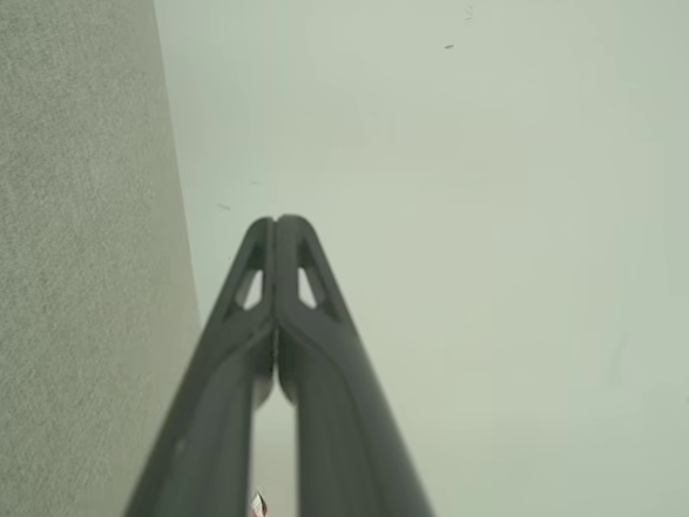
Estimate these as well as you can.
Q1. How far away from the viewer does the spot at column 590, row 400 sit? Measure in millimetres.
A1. About 751 millimetres from the camera.

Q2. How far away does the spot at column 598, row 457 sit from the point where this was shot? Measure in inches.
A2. Close to 31.2 inches.

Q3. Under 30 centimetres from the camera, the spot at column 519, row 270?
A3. no

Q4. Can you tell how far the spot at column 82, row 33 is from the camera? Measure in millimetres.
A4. About 306 millimetres.

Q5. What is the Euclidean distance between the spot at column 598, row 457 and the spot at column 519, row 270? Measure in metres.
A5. About 0.298 metres.

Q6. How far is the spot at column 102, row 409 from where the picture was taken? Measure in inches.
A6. Maybe 12.5 inches.

